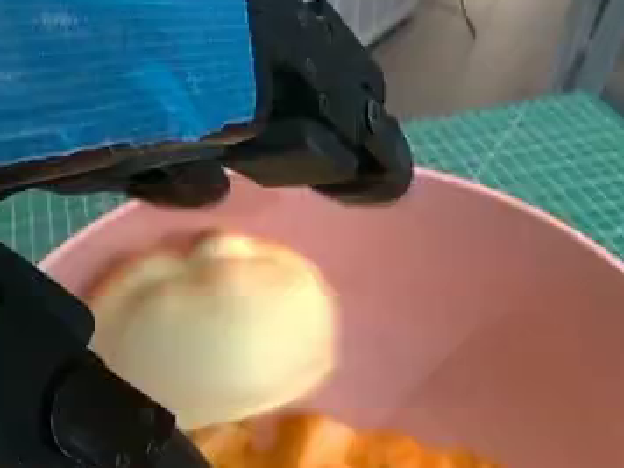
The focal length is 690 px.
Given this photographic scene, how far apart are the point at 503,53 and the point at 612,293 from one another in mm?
1496

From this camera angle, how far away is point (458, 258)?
0.803 ft

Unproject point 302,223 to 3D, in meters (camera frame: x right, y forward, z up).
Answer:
(-0.004, 0.244, 0.004)

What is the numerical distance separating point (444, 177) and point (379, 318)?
0.191 ft

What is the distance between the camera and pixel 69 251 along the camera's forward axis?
0.627 ft

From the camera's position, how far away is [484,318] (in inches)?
9.64

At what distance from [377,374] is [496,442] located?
48 millimetres

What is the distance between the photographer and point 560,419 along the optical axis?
0.729ft

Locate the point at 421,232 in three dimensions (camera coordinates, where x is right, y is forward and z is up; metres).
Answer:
(0.038, 0.246, 0.001)

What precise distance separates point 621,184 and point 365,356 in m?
0.227

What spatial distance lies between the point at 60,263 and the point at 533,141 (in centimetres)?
32.8

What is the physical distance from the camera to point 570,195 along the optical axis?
1.299 feet

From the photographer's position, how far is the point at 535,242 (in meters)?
0.230

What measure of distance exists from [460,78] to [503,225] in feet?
4.468

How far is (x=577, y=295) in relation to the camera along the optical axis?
0.723 ft

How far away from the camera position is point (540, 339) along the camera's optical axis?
231 mm

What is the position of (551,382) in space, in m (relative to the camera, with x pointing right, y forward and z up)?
(0.076, 0.226, -0.048)

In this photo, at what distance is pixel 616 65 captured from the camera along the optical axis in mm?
1003
